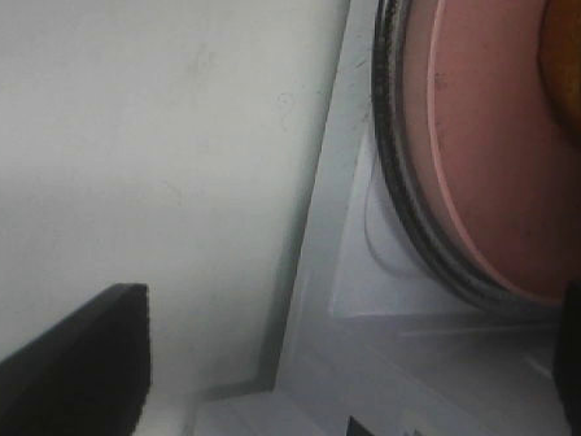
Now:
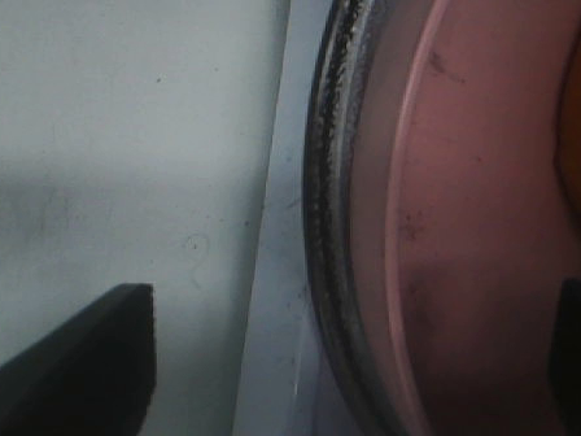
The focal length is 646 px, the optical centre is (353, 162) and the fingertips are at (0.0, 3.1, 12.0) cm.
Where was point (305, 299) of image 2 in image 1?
[367, 121]
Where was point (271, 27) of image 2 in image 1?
out of view
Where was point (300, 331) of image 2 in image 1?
[361, 142]
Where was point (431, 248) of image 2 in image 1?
[452, 97]
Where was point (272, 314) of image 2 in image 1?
[341, 138]
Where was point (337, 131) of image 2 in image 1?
[397, 10]
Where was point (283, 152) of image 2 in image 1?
[354, 33]
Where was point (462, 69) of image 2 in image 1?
out of view
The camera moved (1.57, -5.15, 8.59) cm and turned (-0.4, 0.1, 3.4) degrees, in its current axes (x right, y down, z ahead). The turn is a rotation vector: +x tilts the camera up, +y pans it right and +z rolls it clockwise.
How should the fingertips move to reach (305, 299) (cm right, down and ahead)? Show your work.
Match in image 1: (367, 121)
Lens distortion: small
Without the rotation = (367, 121) rotated by (0.4, -0.1, -3.4) degrees = (363, 116)
Parallax in y = 116 − 299 = -183 px
Pixels from centre = 116 − 162 = -46 px
Depth = (focal length × move down − pixels from centre × move ahead) ÷ parallax = (646 × (-5.15) − (-46) × 8.59) ÷ (-183) = (-3326.9 − (-395.14)) ÷ (-183) = -2931.76 ÷ (-183) = 16.0 cm
Right of the camera = (x − centre x) × depth ÷ focal length = (305 − 353) × 16.0 ÷ 646 = -1.2 cm
Down from the camera = (y − centre y) × depth ÷ focal length = (299 − 162) × 16.0 ÷ 646 = 3.4 cm
From the fingertips = (right, down, depth) − fingertips = (-1.2, 3.4, 16.0) − (0.0, 3.1, 12.0) = (-1.2, 0.3, 4.0) cm
If I closed now, would that point be between the fingertips? no
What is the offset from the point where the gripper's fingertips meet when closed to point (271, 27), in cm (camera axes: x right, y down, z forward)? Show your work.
Match in image 1: out of view, so can't triangulate
Depth by eye ≈ 19.7 cm
Right of the camera = (x − centre x) × depth ÷ focal length = (271 − 353) × 19.7 ÷ 646 = -2.5 cm
Down from the camera = (y − centre y) × depth ÷ focal length = (27 − 162) × 19.7 ÷ 646 = -4.1 cm
From the fingertips = (right, down, depth) − fingertips = (-2.5, -4.1, 19.7) − (0.0, 3.1, 12.0) = (-2.5, -7.2, 7.7) cm
If I closed now, would that point be between the fingertips? no
